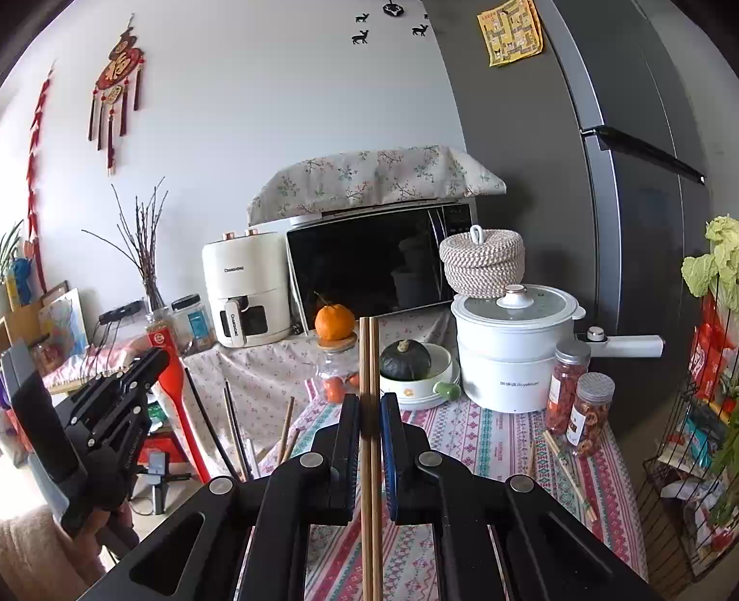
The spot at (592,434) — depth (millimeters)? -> Roughly 295mm from the viewpoint.
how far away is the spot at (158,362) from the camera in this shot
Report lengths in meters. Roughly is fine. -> Looks like 0.20m.
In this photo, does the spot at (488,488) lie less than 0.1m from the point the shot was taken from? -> Yes
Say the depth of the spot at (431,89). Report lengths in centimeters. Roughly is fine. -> Close to 88cm.
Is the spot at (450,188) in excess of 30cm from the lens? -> Yes
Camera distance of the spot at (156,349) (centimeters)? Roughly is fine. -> Close to 21cm.
